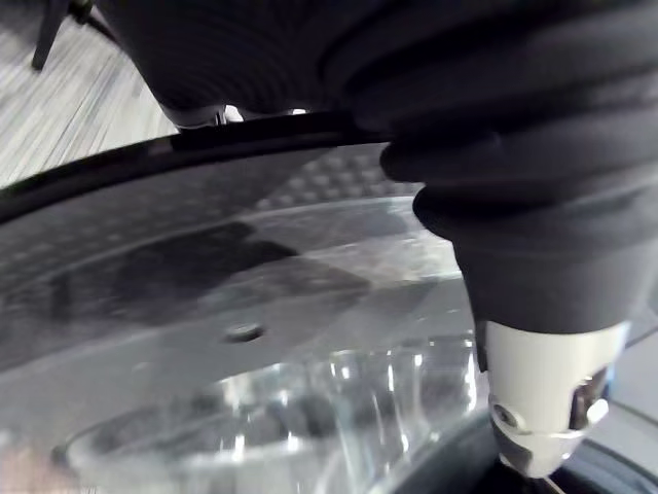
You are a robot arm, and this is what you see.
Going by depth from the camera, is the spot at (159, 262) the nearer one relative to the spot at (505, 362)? No.
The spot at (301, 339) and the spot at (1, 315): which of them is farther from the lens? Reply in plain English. As for the spot at (301, 339) and the spot at (1, 315), the farther away is the spot at (301, 339).
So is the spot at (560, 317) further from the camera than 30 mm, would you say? Yes.
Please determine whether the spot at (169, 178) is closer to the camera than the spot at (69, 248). Yes.
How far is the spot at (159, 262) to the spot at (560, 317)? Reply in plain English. The spot at (560, 317) lies at a distance from the spot at (159, 262) of about 125 mm.
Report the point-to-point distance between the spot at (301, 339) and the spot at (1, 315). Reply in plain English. The estimated distance from the spot at (1, 315) to the spot at (301, 339) is 112 mm.
